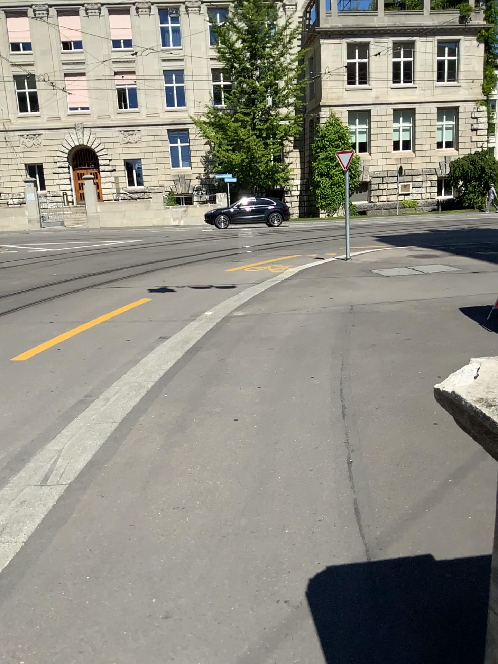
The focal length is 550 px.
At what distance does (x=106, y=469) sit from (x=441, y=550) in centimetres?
180

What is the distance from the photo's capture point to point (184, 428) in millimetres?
3541

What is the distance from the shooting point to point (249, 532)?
237cm

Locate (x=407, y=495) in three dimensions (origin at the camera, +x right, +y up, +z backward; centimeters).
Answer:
(73, -77, -258)

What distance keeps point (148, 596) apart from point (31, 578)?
526 millimetres

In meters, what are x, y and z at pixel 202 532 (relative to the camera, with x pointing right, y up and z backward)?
(-0.21, -0.87, -2.39)

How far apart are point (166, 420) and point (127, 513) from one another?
1118mm

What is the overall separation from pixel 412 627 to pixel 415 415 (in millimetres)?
1802

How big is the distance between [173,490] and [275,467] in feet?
1.79

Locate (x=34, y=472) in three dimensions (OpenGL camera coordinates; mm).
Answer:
(-1204, -791, -3076)

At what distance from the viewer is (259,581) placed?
2.06m

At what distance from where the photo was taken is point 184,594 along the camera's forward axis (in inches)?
79.4

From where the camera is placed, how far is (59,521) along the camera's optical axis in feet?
8.54

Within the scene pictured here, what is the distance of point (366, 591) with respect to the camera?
198cm

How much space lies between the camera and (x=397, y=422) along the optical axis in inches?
134

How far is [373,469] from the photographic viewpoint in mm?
2842

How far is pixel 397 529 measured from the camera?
7.64ft
